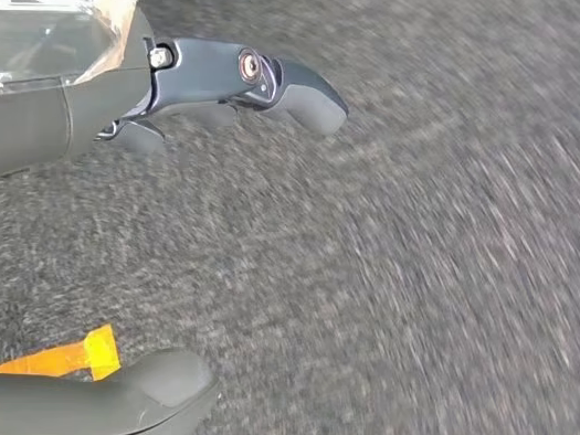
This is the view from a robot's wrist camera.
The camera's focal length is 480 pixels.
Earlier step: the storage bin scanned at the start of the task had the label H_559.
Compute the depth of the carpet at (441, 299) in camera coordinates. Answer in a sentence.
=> The depth is 65.6 cm.
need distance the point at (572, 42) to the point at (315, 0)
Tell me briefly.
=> 38.3 cm or so.
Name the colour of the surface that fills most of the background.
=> Dark grey
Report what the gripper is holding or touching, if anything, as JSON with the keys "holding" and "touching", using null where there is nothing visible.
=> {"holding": null, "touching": null}
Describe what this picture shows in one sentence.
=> Parts of a dark robotic gripper, with a strip of bright tape near one finger, are seen above a blurry, speckled grey carpet-like surface.
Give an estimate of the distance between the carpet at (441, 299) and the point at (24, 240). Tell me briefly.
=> About 59.1 cm.
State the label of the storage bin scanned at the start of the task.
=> H_559
